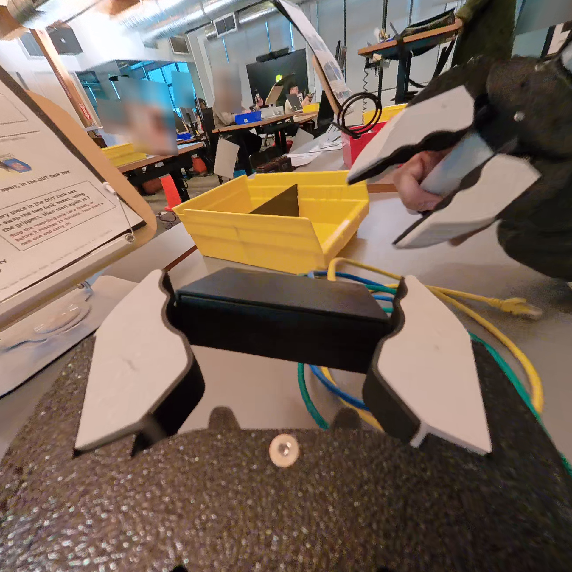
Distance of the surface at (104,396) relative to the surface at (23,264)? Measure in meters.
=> 0.313 meters
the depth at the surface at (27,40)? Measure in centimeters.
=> 473.3 centimeters
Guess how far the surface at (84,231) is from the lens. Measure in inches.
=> 12.3 inches
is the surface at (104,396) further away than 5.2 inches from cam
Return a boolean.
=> false
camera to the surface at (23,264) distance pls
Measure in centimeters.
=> 26.0 centimeters
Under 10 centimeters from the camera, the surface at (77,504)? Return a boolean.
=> true
